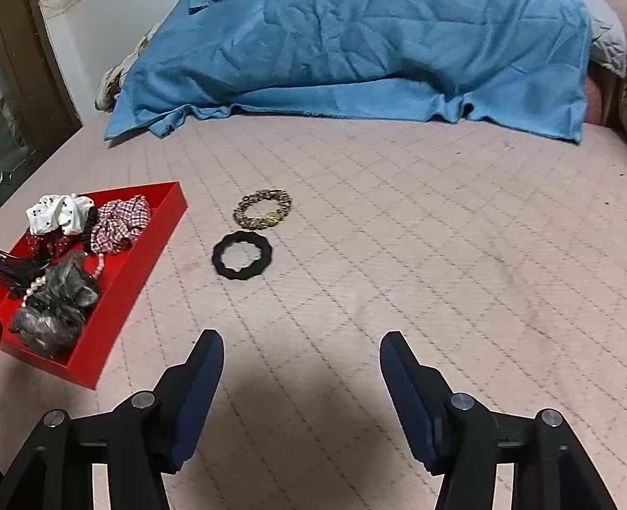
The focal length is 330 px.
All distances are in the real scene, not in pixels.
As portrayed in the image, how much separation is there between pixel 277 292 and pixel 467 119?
16.44 inches

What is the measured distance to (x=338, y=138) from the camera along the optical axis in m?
0.427

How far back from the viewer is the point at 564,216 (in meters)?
0.266

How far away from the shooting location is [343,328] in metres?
0.223

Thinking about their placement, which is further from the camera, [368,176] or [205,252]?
[368,176]

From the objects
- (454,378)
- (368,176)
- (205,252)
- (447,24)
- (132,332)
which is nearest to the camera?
(454,378)

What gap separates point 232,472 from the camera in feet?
0.503

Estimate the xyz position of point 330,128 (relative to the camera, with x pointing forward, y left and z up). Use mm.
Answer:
(454, -27, 187)

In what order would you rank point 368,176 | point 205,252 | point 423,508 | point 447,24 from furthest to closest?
point 447,24 → point 368,176 → point 205,252 → point 423,508

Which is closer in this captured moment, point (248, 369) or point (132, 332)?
point (248, 369)

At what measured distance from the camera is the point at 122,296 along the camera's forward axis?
9.39 inches

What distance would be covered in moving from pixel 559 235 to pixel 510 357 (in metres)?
0.154

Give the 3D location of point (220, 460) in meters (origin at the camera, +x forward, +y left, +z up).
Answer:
(0.159, 0.054, -0.123)

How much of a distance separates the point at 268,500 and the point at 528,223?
317mm

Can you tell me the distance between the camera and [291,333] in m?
0.225

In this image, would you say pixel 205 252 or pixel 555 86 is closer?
pixel 205 252

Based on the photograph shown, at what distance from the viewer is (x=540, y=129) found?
400mm

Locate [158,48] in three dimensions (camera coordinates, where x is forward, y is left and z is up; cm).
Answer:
(59.5, 36.6, 49.6)

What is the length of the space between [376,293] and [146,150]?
1.589 feet

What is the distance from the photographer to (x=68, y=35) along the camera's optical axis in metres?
0.768

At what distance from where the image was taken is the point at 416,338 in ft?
0.688

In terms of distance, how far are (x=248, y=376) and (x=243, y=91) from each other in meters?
0.532

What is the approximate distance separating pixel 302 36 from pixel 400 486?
59.2cm
